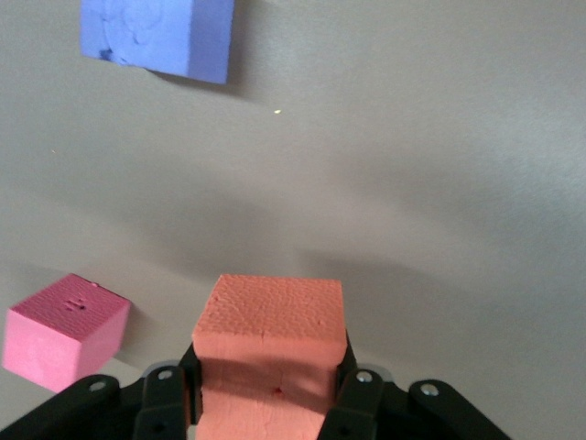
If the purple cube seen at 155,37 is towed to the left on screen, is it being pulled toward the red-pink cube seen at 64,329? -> Yes
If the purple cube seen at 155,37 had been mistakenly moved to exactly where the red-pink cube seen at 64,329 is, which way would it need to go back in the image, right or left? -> Right
